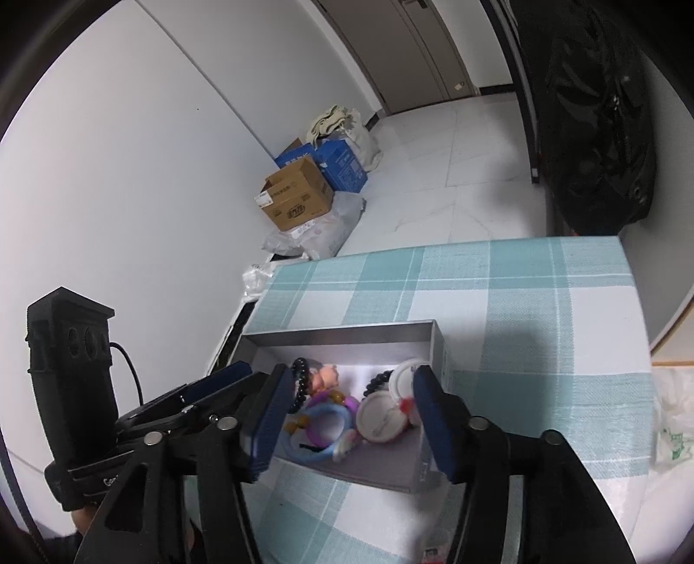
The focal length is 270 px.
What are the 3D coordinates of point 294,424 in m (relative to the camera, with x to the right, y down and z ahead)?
(-0.048, 0.100, 0.198)

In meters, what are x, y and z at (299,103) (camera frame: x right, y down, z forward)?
(-0.329, -1.181, 1.257)

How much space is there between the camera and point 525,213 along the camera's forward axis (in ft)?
2.387

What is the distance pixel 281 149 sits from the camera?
119.7 cm

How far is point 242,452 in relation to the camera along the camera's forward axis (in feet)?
0.210

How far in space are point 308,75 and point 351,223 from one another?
1.209 m

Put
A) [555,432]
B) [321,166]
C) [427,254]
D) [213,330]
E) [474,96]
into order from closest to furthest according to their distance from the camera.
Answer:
[555,432] < [427,254] < [213,330] < [321,166] < [474,96]

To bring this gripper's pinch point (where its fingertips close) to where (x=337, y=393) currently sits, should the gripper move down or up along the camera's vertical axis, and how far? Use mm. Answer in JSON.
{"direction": "down", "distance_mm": 37}

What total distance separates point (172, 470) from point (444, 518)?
6.25 inches

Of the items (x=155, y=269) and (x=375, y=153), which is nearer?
(x=155, y=269)

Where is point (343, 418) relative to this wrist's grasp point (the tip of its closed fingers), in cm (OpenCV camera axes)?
(-1.0, 5.5, 6.6)

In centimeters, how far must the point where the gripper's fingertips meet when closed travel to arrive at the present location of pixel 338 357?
9.3

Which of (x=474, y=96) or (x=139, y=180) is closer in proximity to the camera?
(x=139, y=180)

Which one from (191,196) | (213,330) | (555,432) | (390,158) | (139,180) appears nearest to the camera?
(555,432)

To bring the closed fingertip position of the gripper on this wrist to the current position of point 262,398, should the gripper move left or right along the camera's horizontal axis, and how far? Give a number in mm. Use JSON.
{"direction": "left", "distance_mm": 33}

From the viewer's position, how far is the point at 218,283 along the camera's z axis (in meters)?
0.984

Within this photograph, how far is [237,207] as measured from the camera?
1.024 m

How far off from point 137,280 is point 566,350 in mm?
1068

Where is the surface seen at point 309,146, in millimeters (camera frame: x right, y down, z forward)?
(-203, -697, 1051)

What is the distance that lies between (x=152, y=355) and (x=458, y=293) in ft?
3.279

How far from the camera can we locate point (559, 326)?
156 mm

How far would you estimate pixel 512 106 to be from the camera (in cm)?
119.9

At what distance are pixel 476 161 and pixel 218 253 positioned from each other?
3.933 feet

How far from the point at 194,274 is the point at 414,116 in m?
1.903

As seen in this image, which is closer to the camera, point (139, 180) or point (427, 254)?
point (427, 254)

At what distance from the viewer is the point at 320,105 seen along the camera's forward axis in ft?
4.605

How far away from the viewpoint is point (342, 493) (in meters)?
0.165
